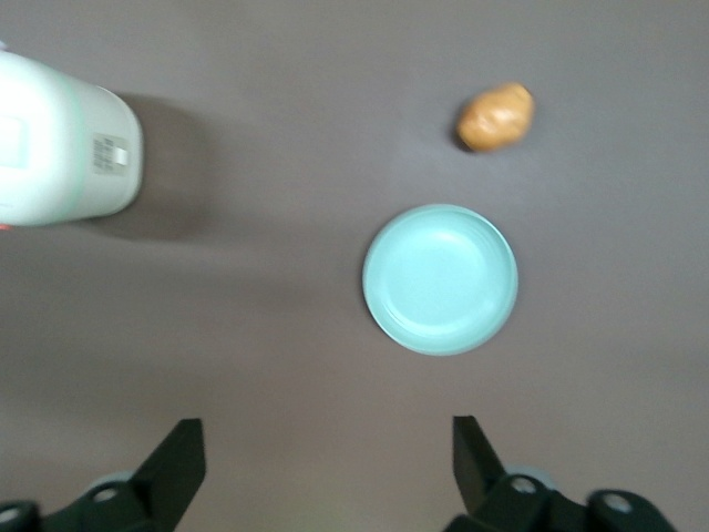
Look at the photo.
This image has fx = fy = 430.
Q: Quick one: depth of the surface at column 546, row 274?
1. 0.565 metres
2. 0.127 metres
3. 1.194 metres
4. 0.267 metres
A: 1.
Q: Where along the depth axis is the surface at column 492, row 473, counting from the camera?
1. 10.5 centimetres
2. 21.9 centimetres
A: 1.
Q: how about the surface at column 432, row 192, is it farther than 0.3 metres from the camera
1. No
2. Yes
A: 2.
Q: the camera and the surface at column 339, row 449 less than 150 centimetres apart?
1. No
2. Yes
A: 2.
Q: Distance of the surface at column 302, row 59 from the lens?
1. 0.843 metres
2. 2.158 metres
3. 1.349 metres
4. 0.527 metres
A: 4.
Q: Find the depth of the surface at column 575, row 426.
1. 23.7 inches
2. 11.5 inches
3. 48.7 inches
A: 1.
